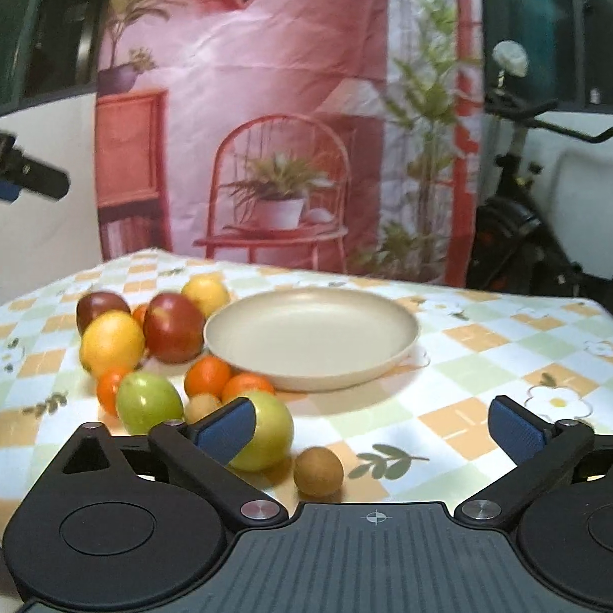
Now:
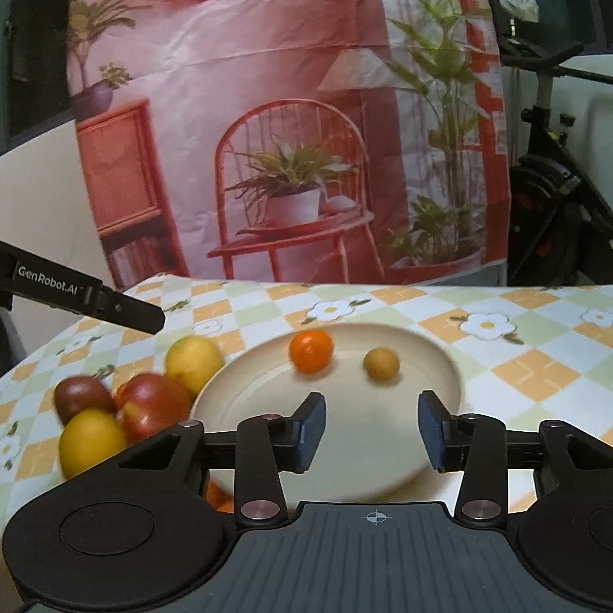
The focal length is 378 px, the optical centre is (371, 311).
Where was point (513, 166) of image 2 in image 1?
[480, 205]
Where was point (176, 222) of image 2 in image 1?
[170, 207]
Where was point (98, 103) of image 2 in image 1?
[121, 83]
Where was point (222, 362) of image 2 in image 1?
[228, 299]
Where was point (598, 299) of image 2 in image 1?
[534, 302]
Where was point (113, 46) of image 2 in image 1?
[145, 33]
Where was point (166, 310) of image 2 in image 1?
[162, 273]
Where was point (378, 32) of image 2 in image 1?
[378, 67]
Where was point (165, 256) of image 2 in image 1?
[154, 237]
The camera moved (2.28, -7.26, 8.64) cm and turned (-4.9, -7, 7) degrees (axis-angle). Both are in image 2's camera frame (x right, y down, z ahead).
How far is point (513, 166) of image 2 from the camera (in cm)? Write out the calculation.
In image 1: (480, 205)
Lens distortion: too large to triangulate
Depth ≈ 120.7 cm
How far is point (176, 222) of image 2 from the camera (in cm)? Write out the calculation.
In image 1: (170, 207)
Lens distortion: too large to triangulate
Depth ≈ 82.8 cm
